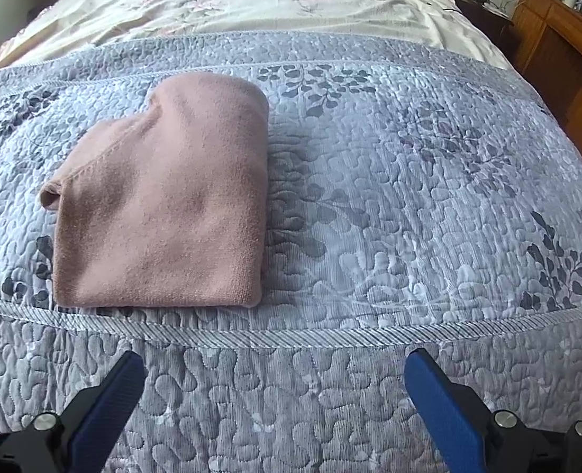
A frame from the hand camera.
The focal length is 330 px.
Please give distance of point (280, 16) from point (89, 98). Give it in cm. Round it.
approximately 47 cm
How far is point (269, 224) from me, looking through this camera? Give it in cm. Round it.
approximately 34 cm
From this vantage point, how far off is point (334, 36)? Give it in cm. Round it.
approximately 60 cm
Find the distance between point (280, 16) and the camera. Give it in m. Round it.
approximately 0.65 m
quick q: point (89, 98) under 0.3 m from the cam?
no
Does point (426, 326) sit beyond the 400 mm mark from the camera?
no
